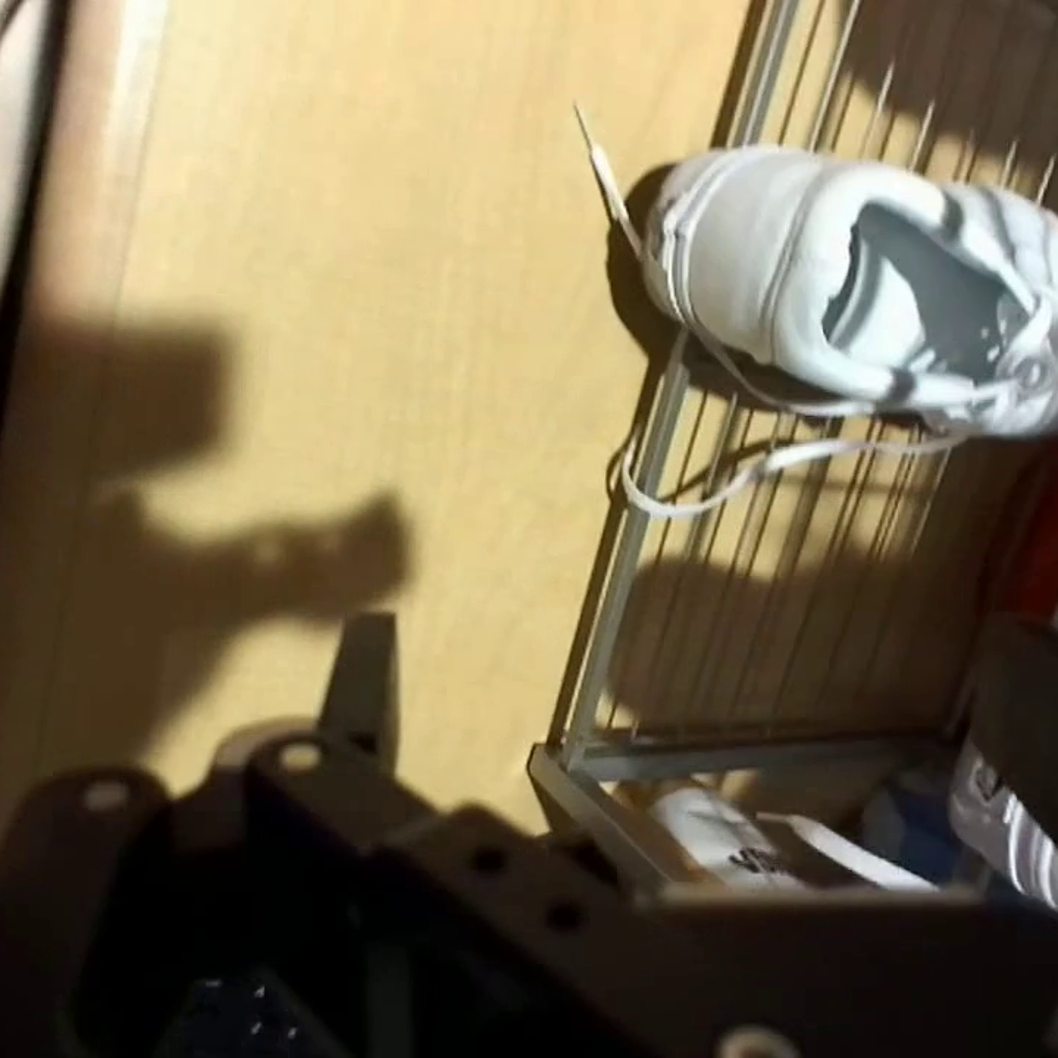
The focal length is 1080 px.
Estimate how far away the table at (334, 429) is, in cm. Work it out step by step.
Real span ≈ 24.6 cm
Opposite edges: (17, 376), (599, 474)
Span in pixels = √((599 - 17)² + (474 - 376)²) = 590 px
Distance from the camera = focal length · real span / span in pixels = 1080 · 24.6 / 590 = 45.0 cm
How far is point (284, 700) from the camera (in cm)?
45.8
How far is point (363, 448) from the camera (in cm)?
43.3
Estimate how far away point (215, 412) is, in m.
0.398
